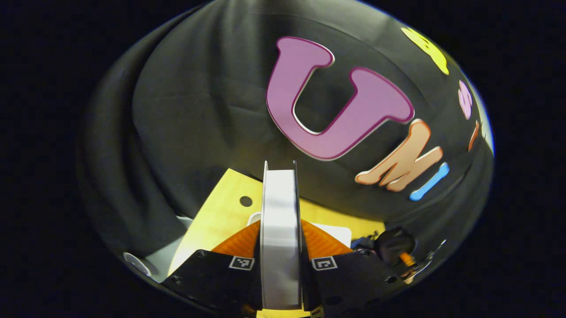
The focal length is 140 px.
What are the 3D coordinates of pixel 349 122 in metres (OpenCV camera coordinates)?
(0.141, -0.094, 0.264)

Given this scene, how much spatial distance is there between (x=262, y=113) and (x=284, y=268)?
1.174 ft

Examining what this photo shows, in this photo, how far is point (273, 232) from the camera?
112 millimetres

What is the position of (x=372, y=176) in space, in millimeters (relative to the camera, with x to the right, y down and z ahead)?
(304, 57, 409)

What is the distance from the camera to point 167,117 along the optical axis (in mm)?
268

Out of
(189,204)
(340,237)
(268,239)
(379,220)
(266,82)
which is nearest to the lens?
(268,239)

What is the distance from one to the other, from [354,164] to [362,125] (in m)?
0.191

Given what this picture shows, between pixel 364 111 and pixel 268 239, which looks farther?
pixel 364 111

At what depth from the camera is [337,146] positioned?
319 millimetres

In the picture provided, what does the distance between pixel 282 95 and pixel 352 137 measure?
194mm

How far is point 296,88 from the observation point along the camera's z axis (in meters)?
0.283

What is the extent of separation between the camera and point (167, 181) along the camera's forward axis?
40.0 cm

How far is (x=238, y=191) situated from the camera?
1.746 feet

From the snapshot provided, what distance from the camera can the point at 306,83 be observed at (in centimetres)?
26.9

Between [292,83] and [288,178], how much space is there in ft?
0.828

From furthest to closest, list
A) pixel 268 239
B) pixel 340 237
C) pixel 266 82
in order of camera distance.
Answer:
pixel 340 237
pixel 266 82
pixel 268 239

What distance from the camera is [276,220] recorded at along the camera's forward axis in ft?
0.401

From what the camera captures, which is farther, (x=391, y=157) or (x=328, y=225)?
(x=328, y=225)

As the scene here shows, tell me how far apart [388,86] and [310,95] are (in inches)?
6.98

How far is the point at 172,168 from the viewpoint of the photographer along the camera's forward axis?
38.8 centimetres

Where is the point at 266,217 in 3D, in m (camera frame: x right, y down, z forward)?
(-0.015, 0.060, 0.125)

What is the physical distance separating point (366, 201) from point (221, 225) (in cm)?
59.2

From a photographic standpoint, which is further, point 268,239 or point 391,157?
point 391,157
